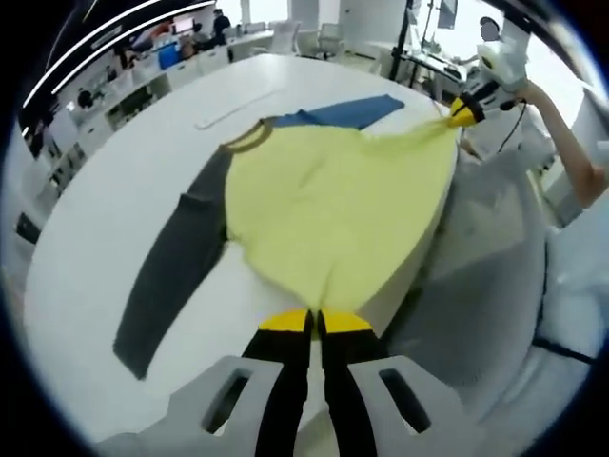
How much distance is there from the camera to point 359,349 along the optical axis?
0.234 feet

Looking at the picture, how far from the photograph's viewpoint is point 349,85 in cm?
58.9

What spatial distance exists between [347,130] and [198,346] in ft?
1.57

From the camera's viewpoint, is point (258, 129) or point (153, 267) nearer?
point (153, 267)

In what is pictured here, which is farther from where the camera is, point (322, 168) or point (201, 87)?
point (201, 87)

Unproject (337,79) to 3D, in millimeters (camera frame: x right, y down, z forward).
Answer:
(93, -543, 617)

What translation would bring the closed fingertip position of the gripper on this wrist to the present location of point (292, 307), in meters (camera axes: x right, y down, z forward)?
(-0.022, 0.053, 0.107)

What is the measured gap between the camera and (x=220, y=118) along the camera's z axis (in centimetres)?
45.7

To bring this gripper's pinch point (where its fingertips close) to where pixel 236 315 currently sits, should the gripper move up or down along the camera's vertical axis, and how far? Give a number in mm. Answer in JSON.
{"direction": "down", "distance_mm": 65}

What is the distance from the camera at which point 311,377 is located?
0.610 ft

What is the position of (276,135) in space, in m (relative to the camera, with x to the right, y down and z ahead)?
(-0.078, -0.188, 0.400)

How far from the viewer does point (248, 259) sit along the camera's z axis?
25.8cm

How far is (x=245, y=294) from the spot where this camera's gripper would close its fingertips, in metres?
0.15

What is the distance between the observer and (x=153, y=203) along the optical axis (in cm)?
30.8

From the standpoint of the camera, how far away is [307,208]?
0.971 ft

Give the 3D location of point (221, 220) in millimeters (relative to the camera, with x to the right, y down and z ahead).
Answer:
(-141, -5, 289)

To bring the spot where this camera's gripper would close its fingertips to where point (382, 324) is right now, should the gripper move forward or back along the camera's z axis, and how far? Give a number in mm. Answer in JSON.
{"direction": "forward", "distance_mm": 96}

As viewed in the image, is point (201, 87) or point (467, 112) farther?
point (201, 87)

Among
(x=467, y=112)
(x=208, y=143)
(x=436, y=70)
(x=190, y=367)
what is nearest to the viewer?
(x=190, y=367)

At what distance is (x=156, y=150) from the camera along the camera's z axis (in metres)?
0.40

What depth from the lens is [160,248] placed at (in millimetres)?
260

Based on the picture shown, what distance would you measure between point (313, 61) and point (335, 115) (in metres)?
0.63

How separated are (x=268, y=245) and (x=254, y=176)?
0.14 meters

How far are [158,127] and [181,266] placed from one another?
0.55 meters

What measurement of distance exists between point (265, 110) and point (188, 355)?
0.55m

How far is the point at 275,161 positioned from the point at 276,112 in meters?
0.20

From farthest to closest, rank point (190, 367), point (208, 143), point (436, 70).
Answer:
point (436, 70), point (208, 143), point (190, 367)
